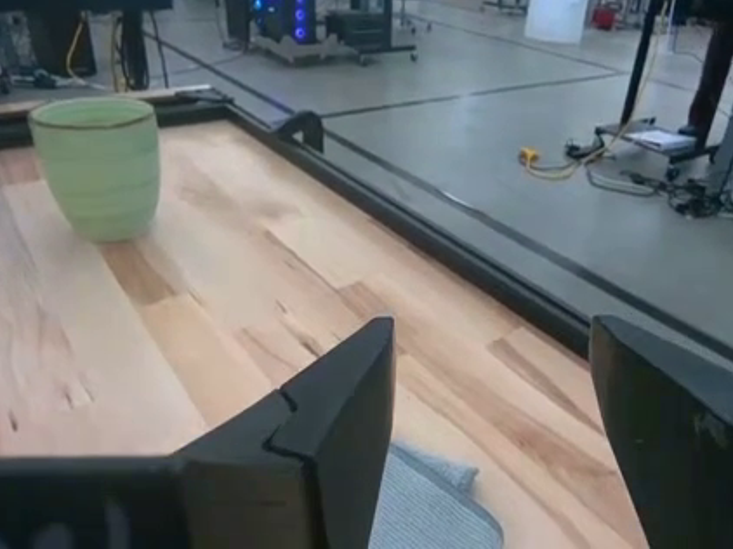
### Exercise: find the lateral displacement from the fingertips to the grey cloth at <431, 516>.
About 0.015 meters left.

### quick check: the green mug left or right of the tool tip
Hmm, left.

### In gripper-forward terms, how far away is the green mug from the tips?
0.322 meters in the pointing direction.

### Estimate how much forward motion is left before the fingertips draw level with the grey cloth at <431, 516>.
0.102 meters forward.

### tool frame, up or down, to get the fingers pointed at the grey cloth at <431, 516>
You'd move down.

